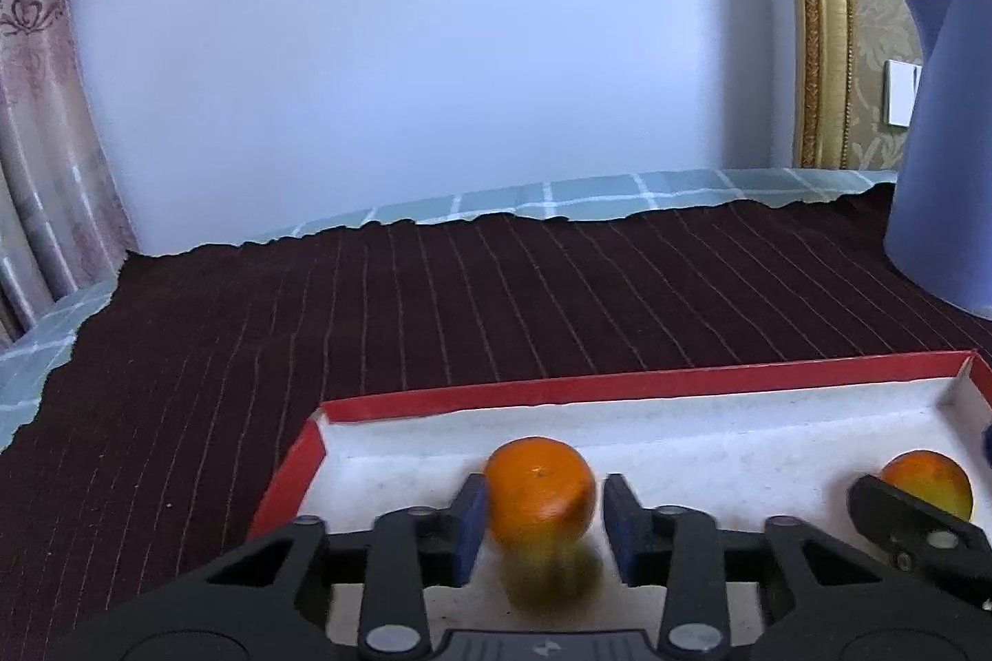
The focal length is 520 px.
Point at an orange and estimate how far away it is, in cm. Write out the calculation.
Pixel: (541, 487)
Edges: (536, 437), (544, 541)
Apparent span = √((544 - 536)² + (541 - 437)²) = 104 px
Actual span ≈ 3.6 cm
Distance = focal length · actual span / apparent span = 520 · 3.6 / 104 = 18.0 cm
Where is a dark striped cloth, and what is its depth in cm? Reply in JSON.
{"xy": [155, 444], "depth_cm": 24.8}
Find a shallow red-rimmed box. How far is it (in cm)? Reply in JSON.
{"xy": [281, 502], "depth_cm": 17.6}
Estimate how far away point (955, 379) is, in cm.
20.0
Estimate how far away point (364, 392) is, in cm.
27.1
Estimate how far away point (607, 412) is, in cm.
21.2
